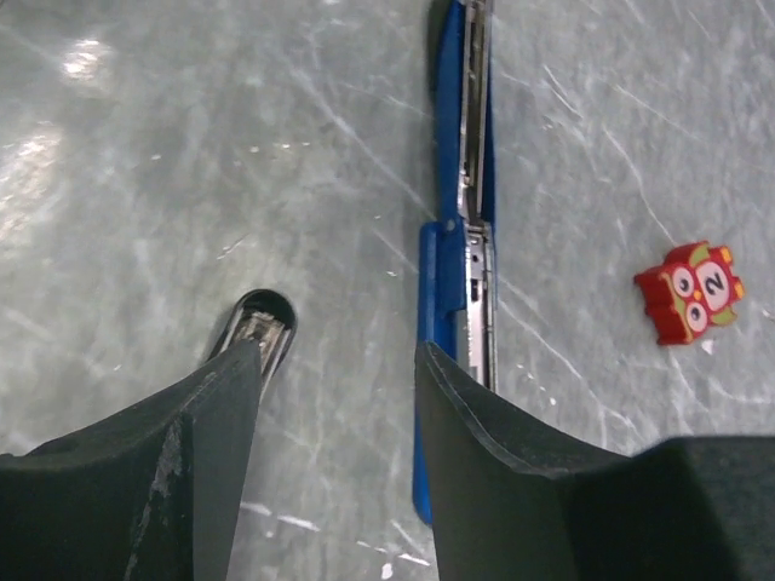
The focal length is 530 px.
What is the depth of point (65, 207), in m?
0.216
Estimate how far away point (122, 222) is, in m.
0.223
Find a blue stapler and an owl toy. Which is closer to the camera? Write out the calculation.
Blue stapler: pixel (457, 239), depth ≈ 25.5 cm
Owl toy: pixel (693, 289), depth ≈ 32.2 cm
Comparison: 25.5 < 32.2
Answer: blue stapler
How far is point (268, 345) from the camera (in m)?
0.213
